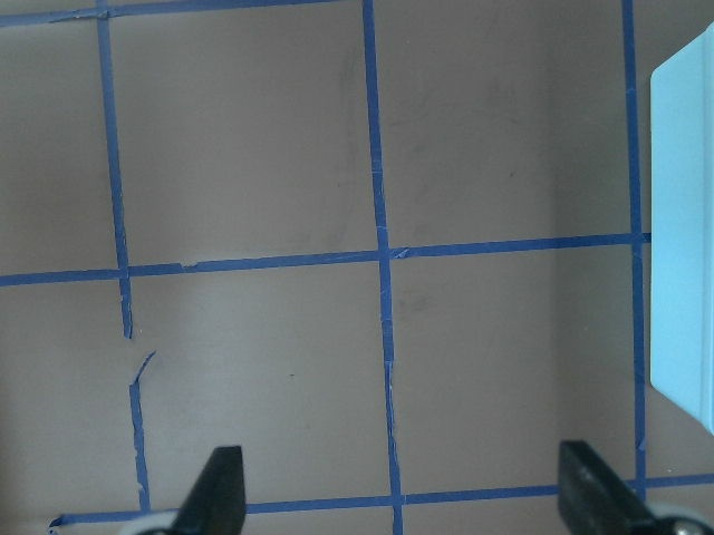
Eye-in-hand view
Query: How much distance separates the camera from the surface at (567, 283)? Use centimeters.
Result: 48.7 cm.
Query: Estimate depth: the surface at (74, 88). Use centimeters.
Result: It's roughly 47.5 cm from the lens.
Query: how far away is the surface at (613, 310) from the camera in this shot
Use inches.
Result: 19.3 in, roughly.
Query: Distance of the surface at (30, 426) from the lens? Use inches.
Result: About 19.6 in from the camera.
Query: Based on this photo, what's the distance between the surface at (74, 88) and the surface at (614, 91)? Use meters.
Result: Around 0.498 m.
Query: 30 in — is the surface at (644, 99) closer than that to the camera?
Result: Yes
